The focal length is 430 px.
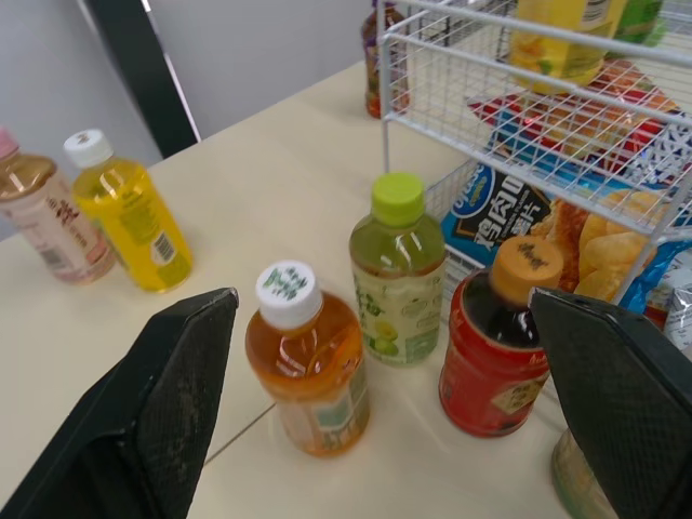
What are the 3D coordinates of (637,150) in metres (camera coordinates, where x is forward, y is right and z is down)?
(0.322, 0.221, -0.084)

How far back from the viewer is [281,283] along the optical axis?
8.01 inches

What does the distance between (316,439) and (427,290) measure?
0.12m

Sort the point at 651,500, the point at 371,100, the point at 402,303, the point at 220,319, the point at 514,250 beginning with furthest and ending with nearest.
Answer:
the point at 371,100
the point at 402,303
the point at 514,250
the point at 220,319
the point at 651,500

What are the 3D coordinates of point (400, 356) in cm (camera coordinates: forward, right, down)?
(31.8, 3.9, 7.2)

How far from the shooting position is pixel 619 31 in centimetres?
29.8

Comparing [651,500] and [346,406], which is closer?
[651,500]

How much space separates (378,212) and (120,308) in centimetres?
29.5

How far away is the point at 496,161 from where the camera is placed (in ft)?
0.82

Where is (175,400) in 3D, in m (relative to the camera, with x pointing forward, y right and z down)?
(0.067, -0.027, 0.022)

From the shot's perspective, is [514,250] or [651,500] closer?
[651,500]

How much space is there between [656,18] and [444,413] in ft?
1.04

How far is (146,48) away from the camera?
0.64m

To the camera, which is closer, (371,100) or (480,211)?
(480,211)

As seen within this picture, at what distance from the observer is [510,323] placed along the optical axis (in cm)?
20.8

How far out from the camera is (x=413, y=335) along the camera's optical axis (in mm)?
300

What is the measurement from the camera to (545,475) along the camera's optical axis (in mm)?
270

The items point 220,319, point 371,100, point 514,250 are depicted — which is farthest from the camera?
point 371,100

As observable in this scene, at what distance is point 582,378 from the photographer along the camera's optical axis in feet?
0.27

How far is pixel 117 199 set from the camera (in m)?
0.34

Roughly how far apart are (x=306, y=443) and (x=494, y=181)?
23.7 centimetres

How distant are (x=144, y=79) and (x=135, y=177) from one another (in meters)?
0.41

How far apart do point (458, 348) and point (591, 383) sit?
0.522 ft
